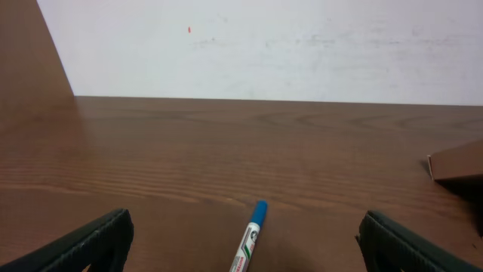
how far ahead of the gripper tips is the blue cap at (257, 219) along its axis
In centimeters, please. 14.4
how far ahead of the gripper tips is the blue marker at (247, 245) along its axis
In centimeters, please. 10.9
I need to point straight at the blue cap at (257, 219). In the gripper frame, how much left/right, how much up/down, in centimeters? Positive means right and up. (1.7, -14.1)
